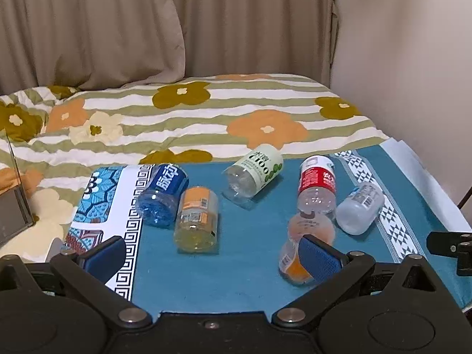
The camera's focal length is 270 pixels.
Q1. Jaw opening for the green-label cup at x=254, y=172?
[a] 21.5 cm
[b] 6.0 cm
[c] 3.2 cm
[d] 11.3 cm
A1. [b]

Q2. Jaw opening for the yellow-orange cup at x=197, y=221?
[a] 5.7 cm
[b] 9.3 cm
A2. [a]

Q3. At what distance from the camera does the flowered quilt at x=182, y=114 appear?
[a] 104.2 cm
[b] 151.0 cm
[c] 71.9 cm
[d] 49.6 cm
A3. [a]

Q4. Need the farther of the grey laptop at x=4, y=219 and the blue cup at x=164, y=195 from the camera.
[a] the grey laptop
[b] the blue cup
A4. [a]

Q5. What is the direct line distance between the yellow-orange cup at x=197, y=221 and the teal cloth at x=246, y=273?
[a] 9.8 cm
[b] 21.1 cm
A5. [a]

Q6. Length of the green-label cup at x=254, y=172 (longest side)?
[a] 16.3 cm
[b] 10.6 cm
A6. [b]

